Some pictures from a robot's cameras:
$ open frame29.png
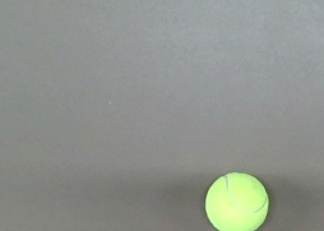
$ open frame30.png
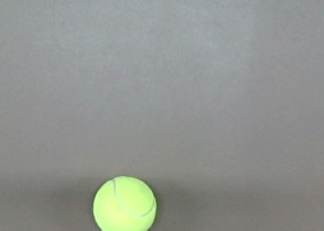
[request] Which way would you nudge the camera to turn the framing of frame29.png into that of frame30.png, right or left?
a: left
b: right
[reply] b: right
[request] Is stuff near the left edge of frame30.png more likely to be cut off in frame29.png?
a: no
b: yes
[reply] a: no
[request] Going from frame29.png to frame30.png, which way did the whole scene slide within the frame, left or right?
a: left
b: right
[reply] a: left
